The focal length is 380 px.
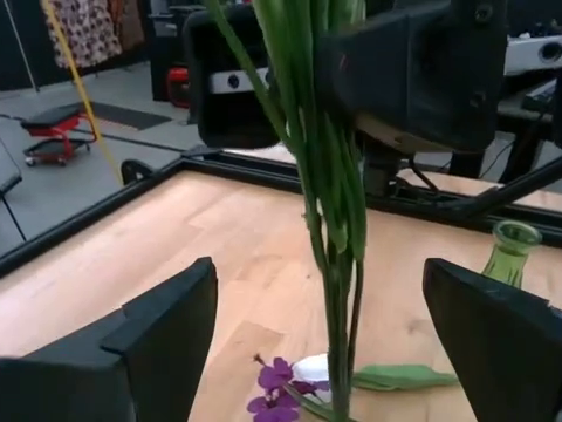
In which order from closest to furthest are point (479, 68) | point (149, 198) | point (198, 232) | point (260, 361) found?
point (479, 68)
point (260, 361)
point (198, 232)
point (149, 198)

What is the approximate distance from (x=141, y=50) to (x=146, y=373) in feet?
23.52

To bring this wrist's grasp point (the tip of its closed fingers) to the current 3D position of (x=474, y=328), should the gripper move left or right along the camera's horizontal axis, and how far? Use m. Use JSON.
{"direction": "right", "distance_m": 0.031}

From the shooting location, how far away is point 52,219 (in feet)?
7.35

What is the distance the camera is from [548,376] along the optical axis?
6.1cm

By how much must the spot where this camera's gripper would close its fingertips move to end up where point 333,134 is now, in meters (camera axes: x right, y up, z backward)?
(0.004, 0.042, -0.001)

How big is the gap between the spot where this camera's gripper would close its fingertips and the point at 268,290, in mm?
337

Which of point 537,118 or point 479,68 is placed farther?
point 537,118

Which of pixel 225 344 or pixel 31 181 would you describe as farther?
pixel 31 181

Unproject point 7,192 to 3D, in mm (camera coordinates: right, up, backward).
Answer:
(-1843, 122, -2555)

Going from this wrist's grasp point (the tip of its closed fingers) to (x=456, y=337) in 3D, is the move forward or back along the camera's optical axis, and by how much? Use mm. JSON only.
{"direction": "back", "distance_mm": 20}

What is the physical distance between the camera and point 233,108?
0.18 m

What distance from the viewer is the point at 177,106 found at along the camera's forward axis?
4210 millimetres

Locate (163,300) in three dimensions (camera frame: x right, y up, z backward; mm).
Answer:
(-24, -19, -79)

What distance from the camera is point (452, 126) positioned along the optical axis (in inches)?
4.71

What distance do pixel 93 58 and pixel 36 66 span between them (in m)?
1.20

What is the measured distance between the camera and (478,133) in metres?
0.12

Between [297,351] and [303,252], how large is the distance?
16.1 cm

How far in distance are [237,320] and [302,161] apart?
316 mm

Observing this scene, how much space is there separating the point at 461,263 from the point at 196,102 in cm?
41.9

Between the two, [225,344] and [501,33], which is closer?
[501,33]

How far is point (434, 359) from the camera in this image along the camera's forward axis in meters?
0.35

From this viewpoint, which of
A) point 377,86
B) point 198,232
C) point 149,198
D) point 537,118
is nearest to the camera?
point 377,86

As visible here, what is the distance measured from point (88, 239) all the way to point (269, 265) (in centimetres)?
26.3

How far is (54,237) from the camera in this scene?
517 millimetres

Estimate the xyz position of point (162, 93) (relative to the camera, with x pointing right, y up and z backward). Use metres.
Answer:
(-1.395, 1.381, -4.469)

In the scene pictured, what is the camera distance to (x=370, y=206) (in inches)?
23.24
